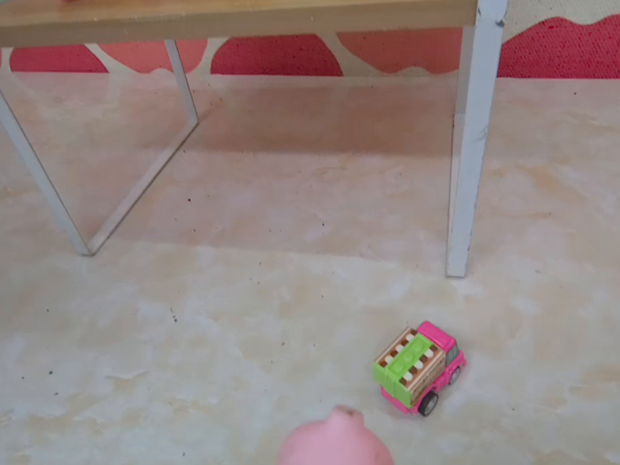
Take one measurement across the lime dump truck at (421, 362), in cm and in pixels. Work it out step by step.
Physical size ≈ 4.4 cm
Endpoints: (390, 402), (445, 332)
Size in the image = √((445 − 390)² + (402 − 332)²) = 89 px
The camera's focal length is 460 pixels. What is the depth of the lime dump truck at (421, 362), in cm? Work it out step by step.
Distance from the camera = focal length × physical size ÷ size in the image = 460 × 4.4 ÷ 89 = 22.7 cm
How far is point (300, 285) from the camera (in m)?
0.32
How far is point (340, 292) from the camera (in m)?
0.31
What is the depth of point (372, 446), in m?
0.09
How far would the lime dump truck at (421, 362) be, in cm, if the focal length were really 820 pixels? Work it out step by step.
Distance from the camera = focal length × physical size ÷ size in the image = 820 × 4.4 ÷ 89 = 40.5 cm
